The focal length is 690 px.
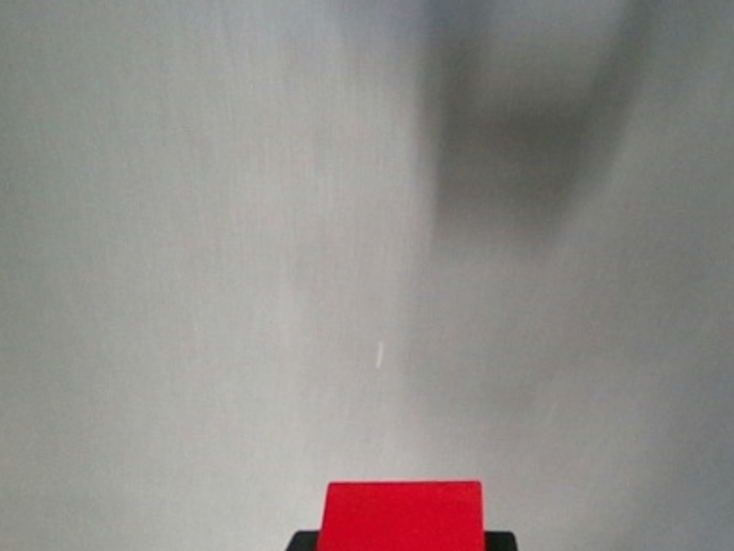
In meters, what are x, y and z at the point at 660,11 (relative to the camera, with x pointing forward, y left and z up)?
(0.165, -0.071, 0.063)

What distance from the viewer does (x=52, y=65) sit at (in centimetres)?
18.8

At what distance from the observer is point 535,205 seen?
19.8 centimetres

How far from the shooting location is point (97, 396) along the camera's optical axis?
10.24 inches

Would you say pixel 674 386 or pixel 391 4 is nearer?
pixel 391 4

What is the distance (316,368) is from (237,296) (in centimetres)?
3.8

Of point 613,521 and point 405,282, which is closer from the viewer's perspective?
point 405,282

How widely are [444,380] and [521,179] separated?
0.081m

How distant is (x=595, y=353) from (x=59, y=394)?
19.4 centimetres

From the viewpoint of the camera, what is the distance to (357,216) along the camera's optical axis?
0.675 feet

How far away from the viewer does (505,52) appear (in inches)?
6.86

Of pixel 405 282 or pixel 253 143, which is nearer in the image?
pixel 253 143

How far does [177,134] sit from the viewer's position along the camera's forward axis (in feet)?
0.643

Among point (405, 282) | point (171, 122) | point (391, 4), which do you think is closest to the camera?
point (391, 4)

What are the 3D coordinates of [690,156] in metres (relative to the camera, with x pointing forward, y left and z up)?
(0.184, -0.089, 0.033)

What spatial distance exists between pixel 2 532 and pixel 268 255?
20.9cm

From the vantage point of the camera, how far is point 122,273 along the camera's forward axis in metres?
0.226

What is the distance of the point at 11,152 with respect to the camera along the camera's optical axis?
0.670 feet

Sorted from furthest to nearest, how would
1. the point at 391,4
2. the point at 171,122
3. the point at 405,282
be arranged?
the point at 405,282 > the point at 171,122 > the point at 391,4

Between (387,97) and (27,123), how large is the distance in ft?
0.321

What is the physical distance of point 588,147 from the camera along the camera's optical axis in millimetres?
186

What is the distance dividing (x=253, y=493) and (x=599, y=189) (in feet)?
0.613

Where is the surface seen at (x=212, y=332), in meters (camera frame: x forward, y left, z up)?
(0.237, 0.051, -0.020)
